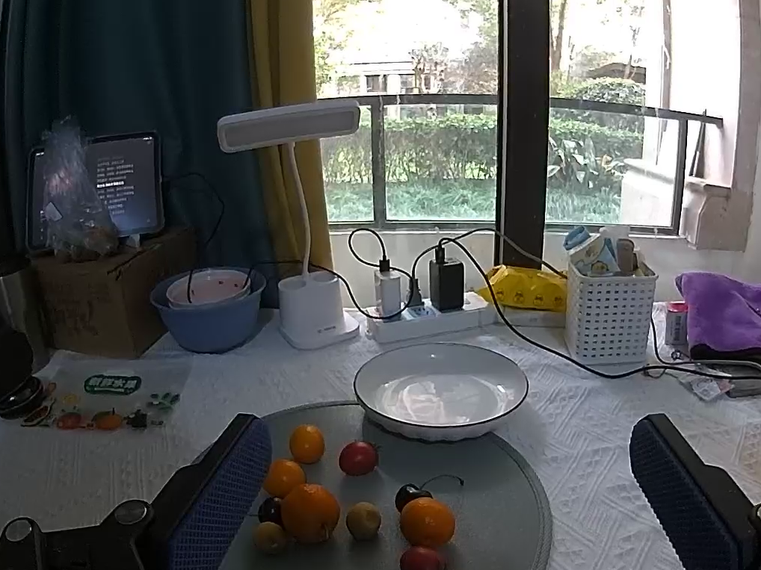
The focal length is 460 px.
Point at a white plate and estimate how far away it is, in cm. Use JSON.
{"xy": [432, 391], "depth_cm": 48.6}
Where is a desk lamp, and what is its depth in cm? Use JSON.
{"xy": [315, 320], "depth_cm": 62.3}
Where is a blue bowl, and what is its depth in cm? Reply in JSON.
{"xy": [216, 327], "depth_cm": 52.6}
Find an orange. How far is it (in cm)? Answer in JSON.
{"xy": [307, 509], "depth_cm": 28.2}
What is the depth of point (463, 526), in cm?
31.4
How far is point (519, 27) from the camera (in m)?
0.600
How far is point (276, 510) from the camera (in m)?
0.293
